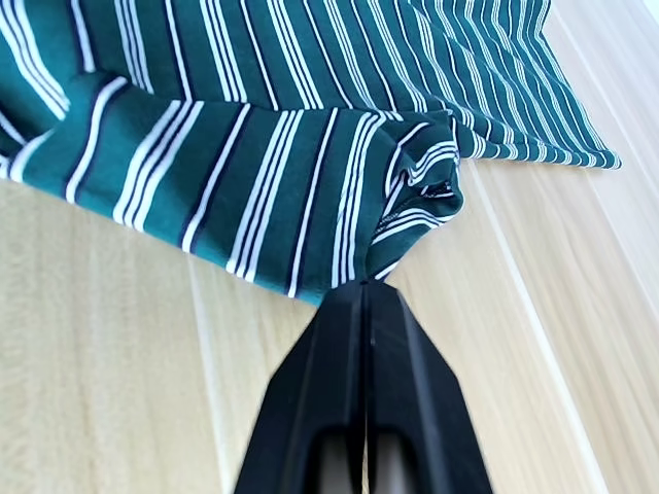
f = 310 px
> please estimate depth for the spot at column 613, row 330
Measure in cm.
22.4 cm
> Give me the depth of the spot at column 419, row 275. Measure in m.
0.166 m
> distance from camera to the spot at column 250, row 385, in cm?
11.8 cm
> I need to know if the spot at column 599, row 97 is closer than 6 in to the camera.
No
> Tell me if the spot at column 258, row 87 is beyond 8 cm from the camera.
Yes
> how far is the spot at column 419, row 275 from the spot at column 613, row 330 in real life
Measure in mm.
171 mm
